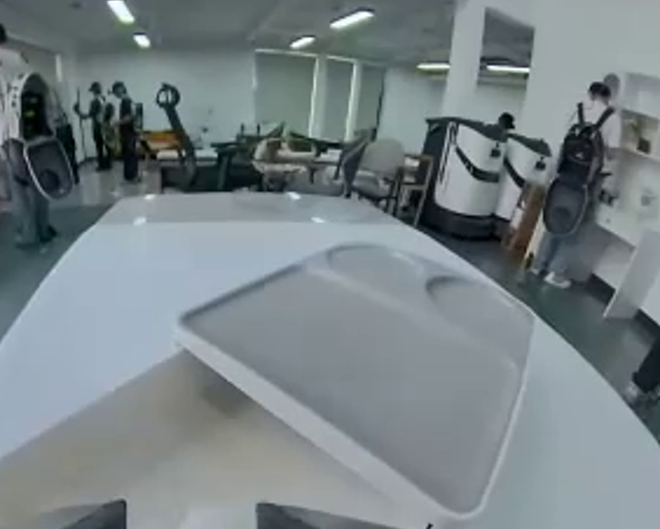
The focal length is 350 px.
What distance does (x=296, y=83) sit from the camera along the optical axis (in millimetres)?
6546

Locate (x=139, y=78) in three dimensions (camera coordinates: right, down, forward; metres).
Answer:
(-2.977, -3.393, 5.347)

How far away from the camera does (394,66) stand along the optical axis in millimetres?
7537

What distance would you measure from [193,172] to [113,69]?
4732 millimetres

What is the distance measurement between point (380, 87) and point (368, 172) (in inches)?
212.89

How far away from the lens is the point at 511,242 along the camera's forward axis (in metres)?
3.677

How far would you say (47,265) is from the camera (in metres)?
1.845

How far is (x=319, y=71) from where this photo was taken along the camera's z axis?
6641mm

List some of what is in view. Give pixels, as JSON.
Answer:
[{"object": "box", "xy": [85, 448]}]

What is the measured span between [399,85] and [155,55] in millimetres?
4852

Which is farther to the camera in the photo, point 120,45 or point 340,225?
point 120,45

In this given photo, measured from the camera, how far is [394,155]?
290.0 centimetres

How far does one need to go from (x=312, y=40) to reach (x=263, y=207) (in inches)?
268.00

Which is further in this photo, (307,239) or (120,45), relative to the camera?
(120,45)

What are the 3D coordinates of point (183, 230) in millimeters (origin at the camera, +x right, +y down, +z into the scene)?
(-275, -74, 651)

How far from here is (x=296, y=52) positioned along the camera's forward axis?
20.803ft

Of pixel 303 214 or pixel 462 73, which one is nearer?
pixel 303 214

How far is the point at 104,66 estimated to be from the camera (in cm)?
502.6
